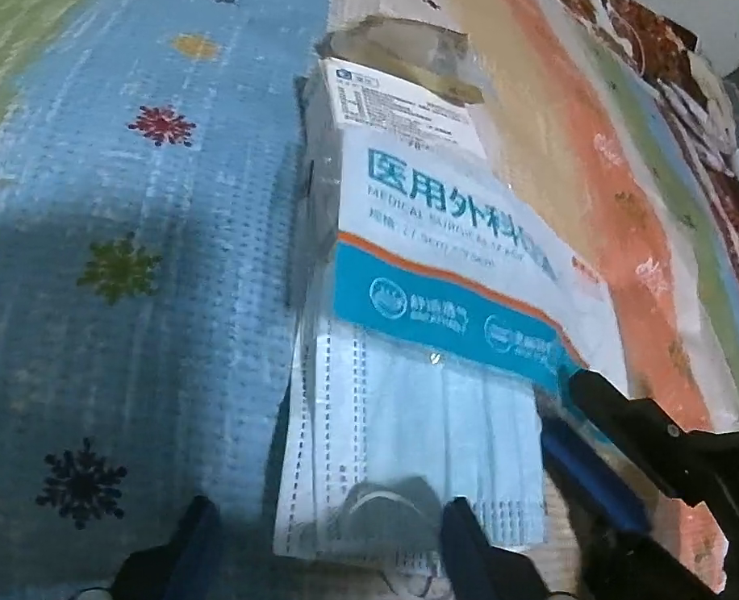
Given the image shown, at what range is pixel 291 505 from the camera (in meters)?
0.111

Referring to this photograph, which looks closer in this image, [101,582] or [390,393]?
[101,582]

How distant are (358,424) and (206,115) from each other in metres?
0.124

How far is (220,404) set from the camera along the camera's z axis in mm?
122

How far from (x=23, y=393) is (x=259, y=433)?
0.205ft

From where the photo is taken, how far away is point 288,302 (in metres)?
0.148

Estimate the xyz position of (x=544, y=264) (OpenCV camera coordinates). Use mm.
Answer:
(70, -16, 191)

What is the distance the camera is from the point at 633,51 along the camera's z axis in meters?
0.813

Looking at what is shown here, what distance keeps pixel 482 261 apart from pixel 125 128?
128 mm

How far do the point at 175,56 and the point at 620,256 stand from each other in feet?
0.937

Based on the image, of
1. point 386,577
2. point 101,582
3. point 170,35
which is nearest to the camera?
point 101,582

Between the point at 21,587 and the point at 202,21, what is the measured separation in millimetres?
228

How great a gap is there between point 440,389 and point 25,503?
4.34 inches

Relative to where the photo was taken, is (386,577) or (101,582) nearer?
(101,582)

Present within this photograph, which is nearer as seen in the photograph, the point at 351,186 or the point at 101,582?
the point at 101,582

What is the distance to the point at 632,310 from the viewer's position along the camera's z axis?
282mm

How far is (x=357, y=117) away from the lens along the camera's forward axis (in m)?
0.174

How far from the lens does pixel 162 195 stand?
0.469 ft

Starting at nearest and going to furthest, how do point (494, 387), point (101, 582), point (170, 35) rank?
point (101, 582) < point (494, 387) < point (170, 35)

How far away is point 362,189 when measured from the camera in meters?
0.152

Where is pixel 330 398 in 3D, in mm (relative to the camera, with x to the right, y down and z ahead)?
(-10, 25, 123)

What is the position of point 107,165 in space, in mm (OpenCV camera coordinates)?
(-80, -46, 137)

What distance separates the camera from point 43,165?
12.6cm
